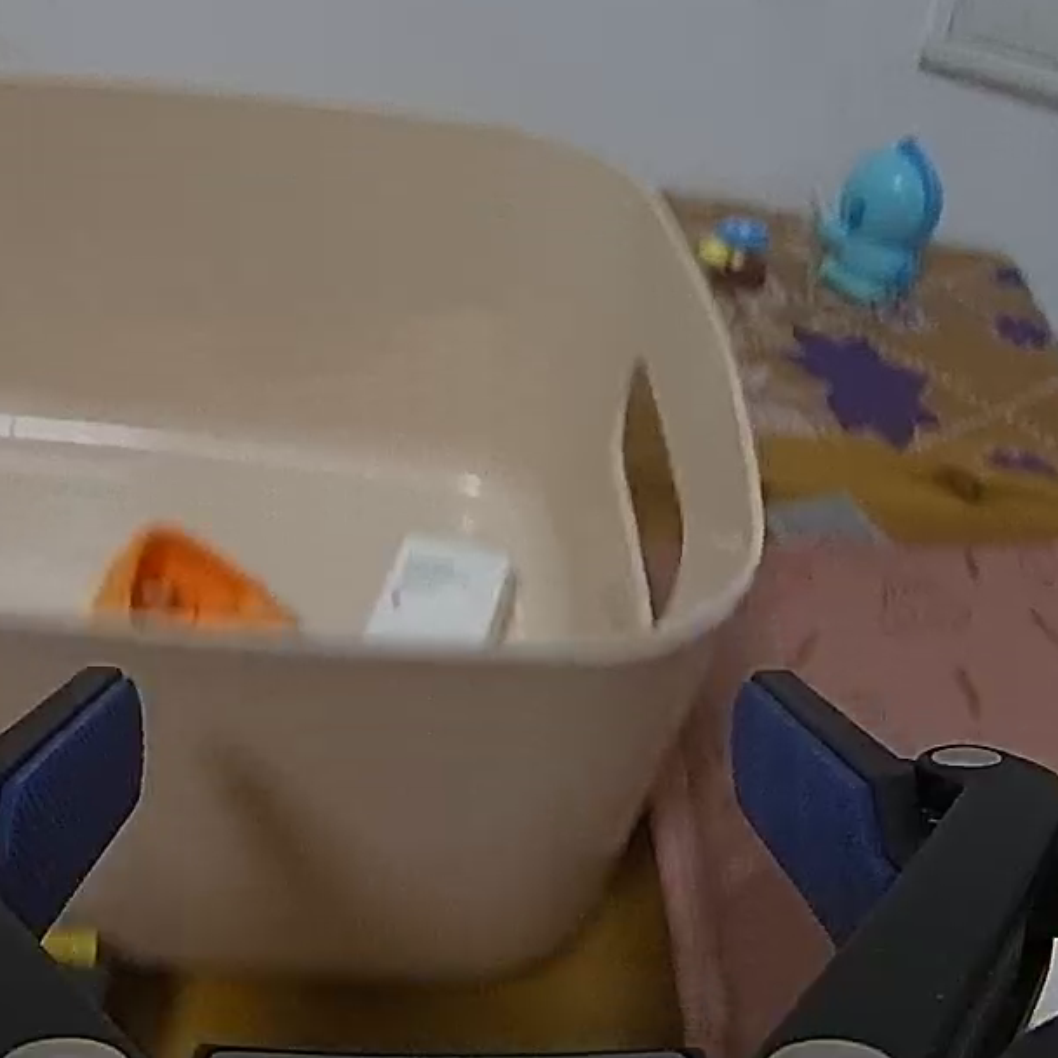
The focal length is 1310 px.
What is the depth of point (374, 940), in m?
0.235
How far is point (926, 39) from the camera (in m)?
0.568
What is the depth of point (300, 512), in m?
0.376
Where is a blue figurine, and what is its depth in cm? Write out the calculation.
Location: (883, 220)
Endpoints: (846, 296), (912, 138)
Size in the image = √((912 - 846)² + (296 - 138)²) = 171 px
Actual size ≈ 7.5 cm
Distance from the camera = focal length × actual size / size in the image = 1310 × 7.5 / 171 = 57.5 cm
